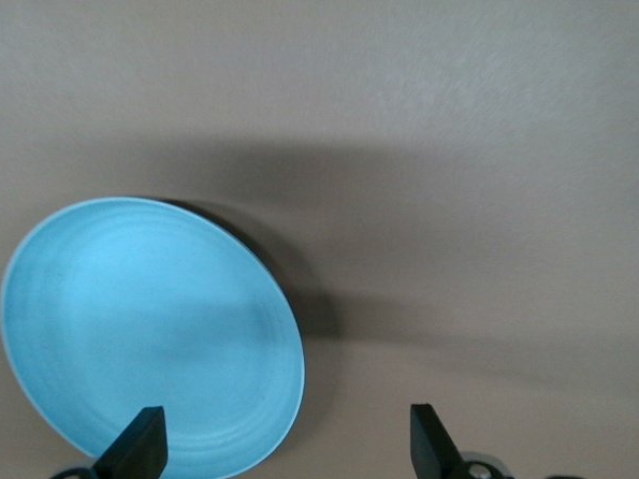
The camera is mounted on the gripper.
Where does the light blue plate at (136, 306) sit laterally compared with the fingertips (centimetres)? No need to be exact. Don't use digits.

Eleven centimetres left

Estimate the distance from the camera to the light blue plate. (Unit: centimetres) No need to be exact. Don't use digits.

Twenty-eight centimetres

